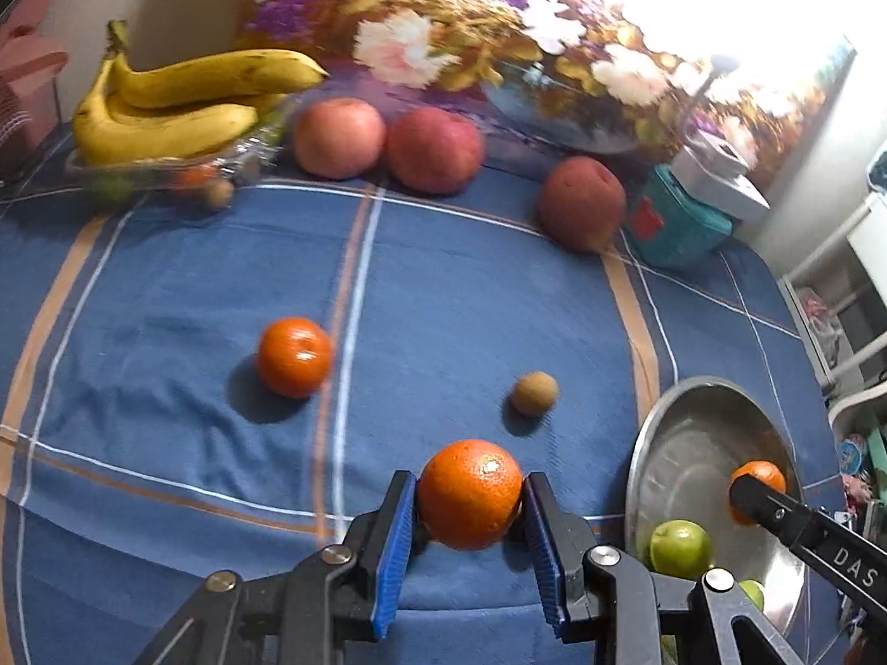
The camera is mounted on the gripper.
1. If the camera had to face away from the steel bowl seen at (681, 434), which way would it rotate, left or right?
Left
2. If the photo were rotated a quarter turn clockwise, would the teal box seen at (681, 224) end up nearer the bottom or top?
Bottom
